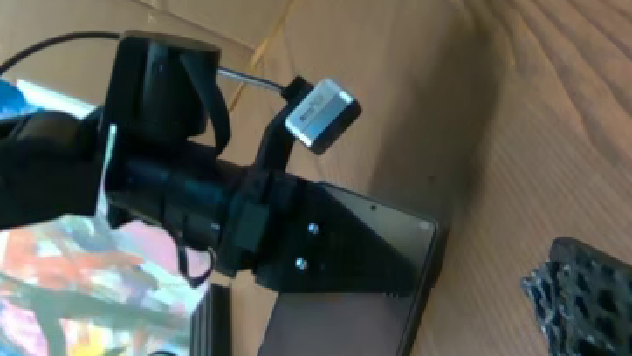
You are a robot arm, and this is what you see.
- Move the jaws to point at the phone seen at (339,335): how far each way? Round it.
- Go 6cm to the right and 20cm down.
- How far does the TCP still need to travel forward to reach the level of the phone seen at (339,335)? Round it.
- 18cm from the fingertips.
